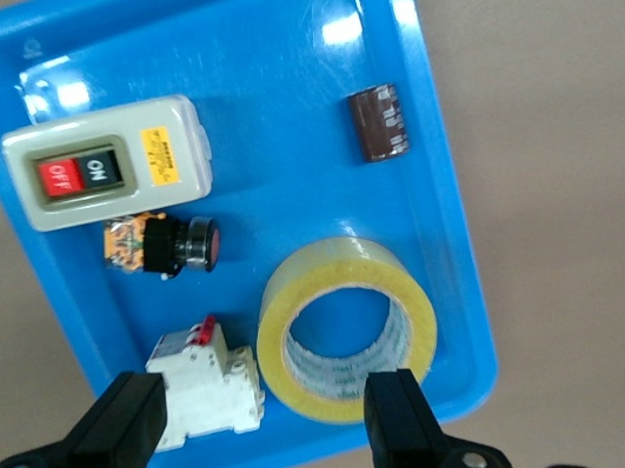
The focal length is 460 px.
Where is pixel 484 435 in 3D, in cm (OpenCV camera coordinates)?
(13.6, 16.0, 36.9)

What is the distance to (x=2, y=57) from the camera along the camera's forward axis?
0.820ft

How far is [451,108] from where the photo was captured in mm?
297

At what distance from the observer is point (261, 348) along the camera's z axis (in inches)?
11.03

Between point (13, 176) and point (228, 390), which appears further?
point (228, 390)

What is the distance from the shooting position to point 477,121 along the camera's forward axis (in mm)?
300

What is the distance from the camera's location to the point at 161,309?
31.8 cm

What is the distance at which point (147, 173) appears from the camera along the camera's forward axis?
24.1 cm

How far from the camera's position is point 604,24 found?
0.951 ft

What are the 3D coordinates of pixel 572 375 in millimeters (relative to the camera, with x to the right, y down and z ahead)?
(201, 109, 360)

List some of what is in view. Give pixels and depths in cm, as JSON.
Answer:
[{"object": "blue tray", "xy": [432, 114], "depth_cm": 26.7}, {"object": "tape", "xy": [291, 349], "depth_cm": 31.1}, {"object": "dark cylinder", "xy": [379, 125], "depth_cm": 26.8}, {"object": "small black push button", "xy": [168, 243], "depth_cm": 27.5}, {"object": "white breaker", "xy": [201, 382], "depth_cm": 29.6}, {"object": "white switch box", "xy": [102, 166], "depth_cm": 23.6}]

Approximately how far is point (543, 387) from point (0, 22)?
0.436m

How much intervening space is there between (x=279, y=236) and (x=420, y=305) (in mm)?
102

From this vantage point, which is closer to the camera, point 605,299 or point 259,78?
point 259,78

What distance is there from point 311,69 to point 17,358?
11.38 inches

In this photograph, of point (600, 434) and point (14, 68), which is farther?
point (600, 434)

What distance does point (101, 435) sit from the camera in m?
0.110

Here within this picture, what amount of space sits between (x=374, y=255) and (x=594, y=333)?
0.646 feet
